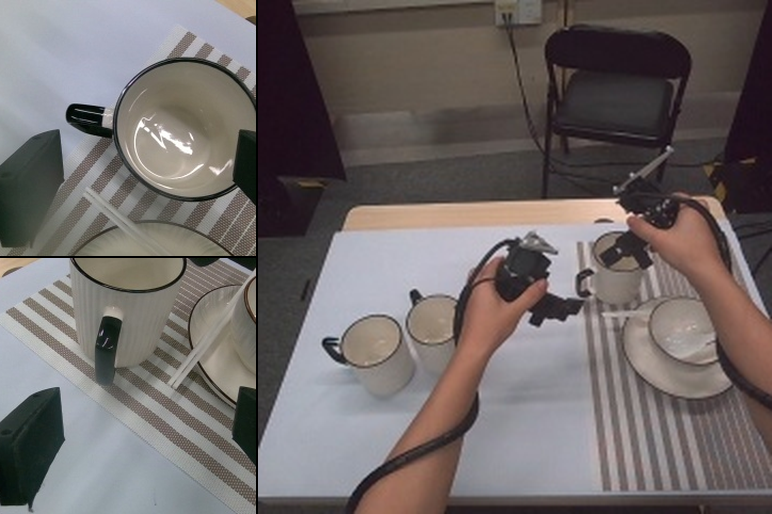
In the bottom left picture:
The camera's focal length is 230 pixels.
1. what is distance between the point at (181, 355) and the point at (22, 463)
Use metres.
0.220 metres
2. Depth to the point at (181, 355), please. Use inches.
10.0 inches
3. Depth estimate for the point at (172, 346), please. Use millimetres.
259 millimetres
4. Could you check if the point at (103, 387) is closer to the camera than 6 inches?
nope
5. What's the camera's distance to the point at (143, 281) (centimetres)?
23.0 centimetres
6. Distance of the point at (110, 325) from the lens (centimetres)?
15.1 centimetres
